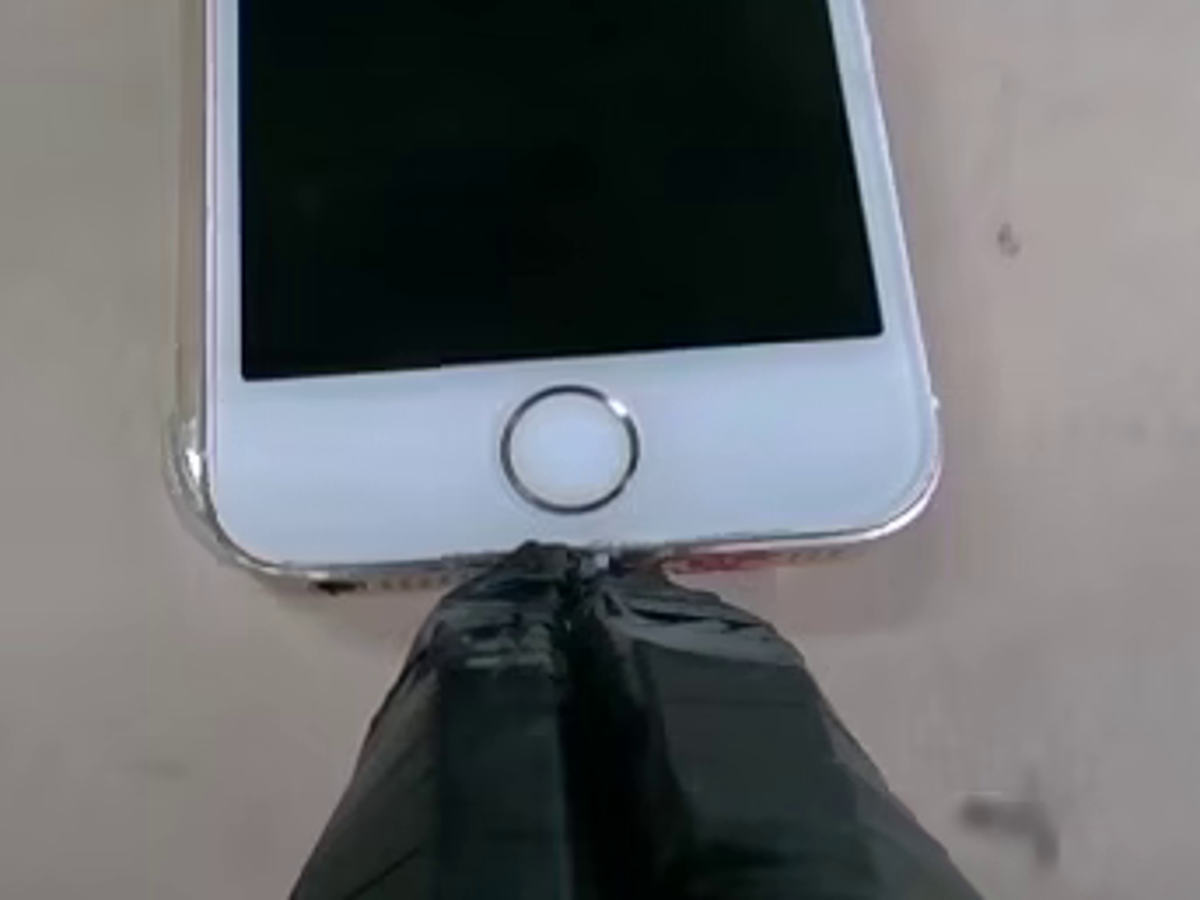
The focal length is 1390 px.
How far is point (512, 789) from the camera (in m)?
0.066
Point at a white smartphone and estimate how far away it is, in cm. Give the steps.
Position in the image: (561, 267)
Edges: (201, 126), (879, 126)
Apparent size = 879 − 201 = 678 px
True size ≈ 6.1 cm
Depth = focal length × true size / apparent size = 1390 × 6.1 / 678 = 12.5 cm
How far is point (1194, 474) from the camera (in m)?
0.118
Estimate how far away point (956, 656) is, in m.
0.114
